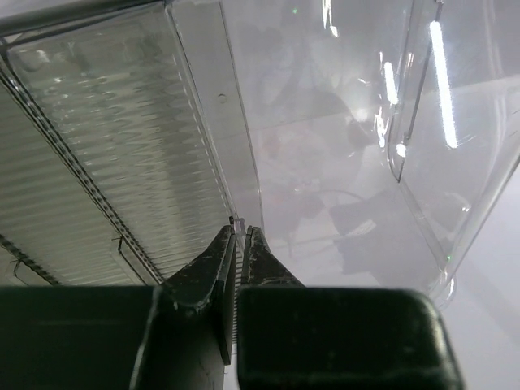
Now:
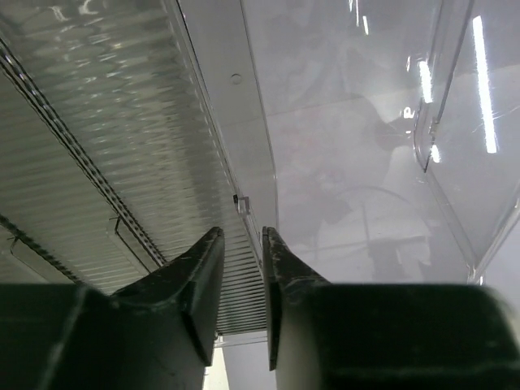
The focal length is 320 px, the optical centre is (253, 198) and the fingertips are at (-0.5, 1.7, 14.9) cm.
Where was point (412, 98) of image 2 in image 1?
[381, 105]
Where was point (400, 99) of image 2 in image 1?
[371, 106]
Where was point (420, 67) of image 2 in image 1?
[386, 68]
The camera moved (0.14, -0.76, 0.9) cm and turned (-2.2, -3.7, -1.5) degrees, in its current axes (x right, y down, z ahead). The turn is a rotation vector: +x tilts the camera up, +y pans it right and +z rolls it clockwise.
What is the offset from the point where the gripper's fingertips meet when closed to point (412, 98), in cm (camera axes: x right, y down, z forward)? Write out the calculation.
In image 1: (381, 105)
Lens distortion: small
Corrected for the turn = (381, 105) rotated by (2.2, 3.7, 1.5) degrees = (410, 92)
Parallax in y = 92 - 98 = -6 px, too small to triangulate
Depth ≈ 29.9 cm
Right of the camera ≈ 15.0 cm
Down from the camera ≈ -9.4 cm
Offset = (right, down, depth) - fingertips = (15.0, -9.4, 29.9) - (-0.5, 1.7, 14.9) = (15.5, -11.1, 15.0) cm
Between the fingers? no
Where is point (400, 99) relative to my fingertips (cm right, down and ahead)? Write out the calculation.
In image 1: (371, 106)
Lens distortion: small
Corrected for the turn = (371, 106) rotated by (2.2, 3.7, 1.5) degrees = (399, 93)
Parallax in y = 93 - 99 = -6 px, too small to triangulate
Depth ≈ 30.1 cm
Right of the camera ≈ 14.0 cm
Down from the camera ≈ -9.4 cm
Offset = (right, down, depth) - fingertips = (14.0, -9.4, 30.1) - (-0.5, 1.7, 14.9) = (14.5, -11.1, 15.2) cm
Between the fingers? no
